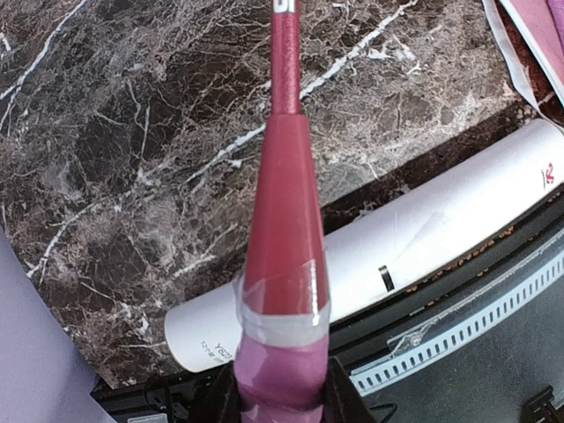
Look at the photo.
Give the depth of the racket seen at (284, 220) relative to the camera. Give it in inches. Answer: 2.6 inches
which of the surface at (392, 241) and the surface at (310, 271) does the camera see from farther away Answer: the surface at (392, 241)
Work out how far the surface at (287, 347) is from the camera's viewpoint. Give it in inches. Answer: 2.7 inches
What's the distance to the surface at (304, 239) from the camera position? Give it in inches. Answer: 2.6 inches
Of the two, the surface at (422, 400) and the surface at (216, 117), which is closest to the camera? Answer: the surface at (216, 117)
At what distance from the camera does the surface at (524, 307) appear? Give it in inches. Answer: 10.9 inches
From the surface at (422, 400), how far is the racket seen at (284, 220)? Give it in inches. Answer: 15.6 inches
Let me check the distance from the surface at (304, 239) to the surface at (310, 271). Give it in inches. Answer: 0.3 inches
